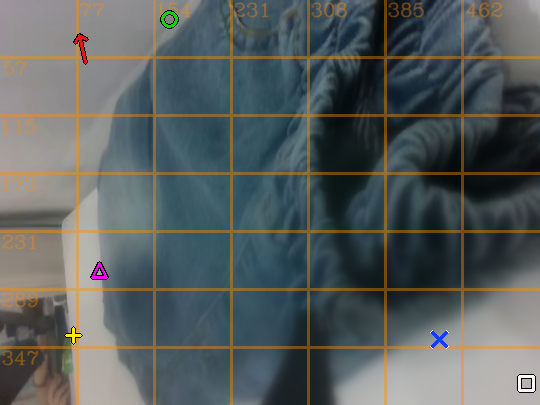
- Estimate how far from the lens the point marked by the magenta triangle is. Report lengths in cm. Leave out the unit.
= 71.2
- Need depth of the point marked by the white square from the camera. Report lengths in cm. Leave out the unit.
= 16.8
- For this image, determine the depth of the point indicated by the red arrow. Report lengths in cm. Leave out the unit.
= 38.5
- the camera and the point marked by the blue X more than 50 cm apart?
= no
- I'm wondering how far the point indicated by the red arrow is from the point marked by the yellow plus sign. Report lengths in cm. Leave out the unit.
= 66.7
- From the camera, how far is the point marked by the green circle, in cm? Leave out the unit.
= 37.9
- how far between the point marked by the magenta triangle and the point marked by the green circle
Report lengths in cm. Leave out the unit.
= 43.2
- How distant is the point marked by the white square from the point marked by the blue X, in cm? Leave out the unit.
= 4.0
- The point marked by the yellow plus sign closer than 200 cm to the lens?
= yes
